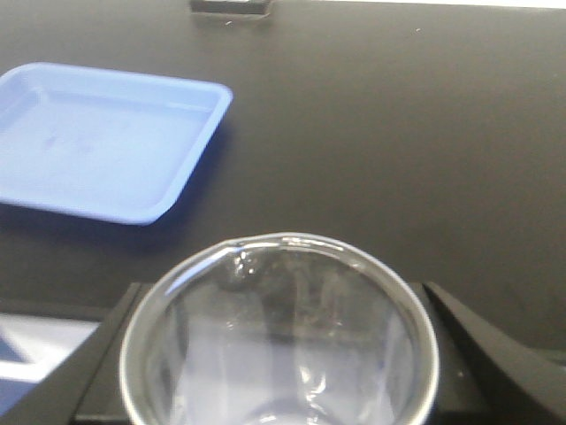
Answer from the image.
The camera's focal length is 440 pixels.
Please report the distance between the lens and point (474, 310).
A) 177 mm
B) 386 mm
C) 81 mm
B)
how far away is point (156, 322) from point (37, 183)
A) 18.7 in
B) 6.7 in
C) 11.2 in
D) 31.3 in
A)
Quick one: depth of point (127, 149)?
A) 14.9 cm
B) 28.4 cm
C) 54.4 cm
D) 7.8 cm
C)
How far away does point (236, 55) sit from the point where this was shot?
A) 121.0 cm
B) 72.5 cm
B)
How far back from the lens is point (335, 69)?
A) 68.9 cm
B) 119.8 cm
A)
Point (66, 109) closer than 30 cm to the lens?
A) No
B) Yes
A)
